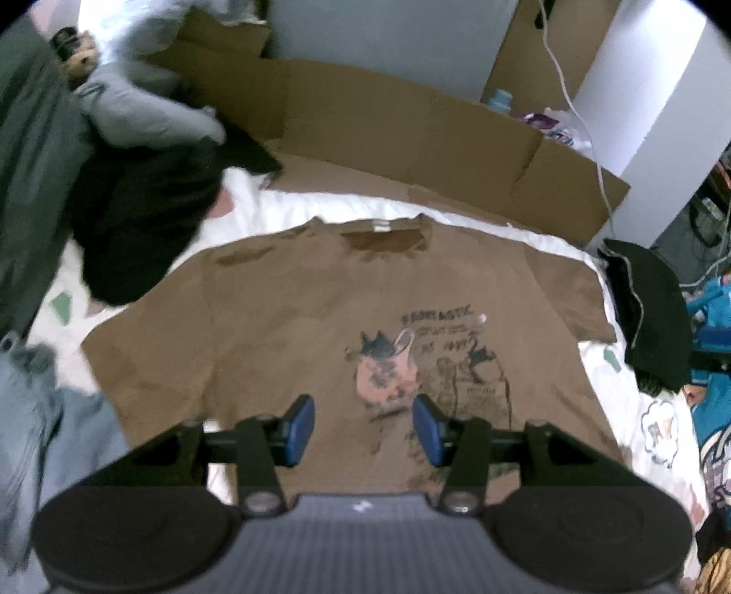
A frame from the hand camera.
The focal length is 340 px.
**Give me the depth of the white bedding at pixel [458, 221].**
591 mm

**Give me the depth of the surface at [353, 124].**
609 mm

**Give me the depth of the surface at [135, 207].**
361 mm

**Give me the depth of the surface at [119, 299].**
367 mm

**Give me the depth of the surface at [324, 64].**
508 mm

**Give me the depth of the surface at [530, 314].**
490 mm

